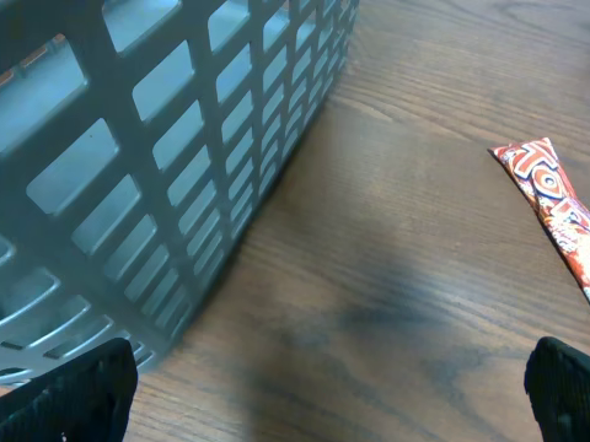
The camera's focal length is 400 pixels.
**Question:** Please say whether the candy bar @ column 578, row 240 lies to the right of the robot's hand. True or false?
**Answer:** True.

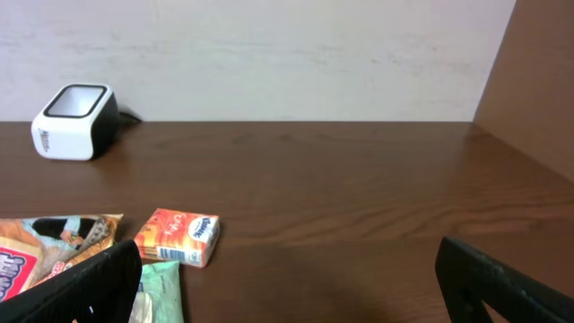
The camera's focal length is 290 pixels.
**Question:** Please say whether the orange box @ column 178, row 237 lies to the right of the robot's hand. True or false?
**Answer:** False.

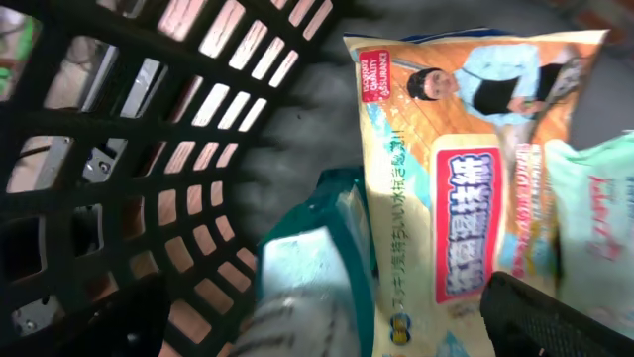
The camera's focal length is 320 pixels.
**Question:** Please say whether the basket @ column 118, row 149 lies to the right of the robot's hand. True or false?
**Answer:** False.

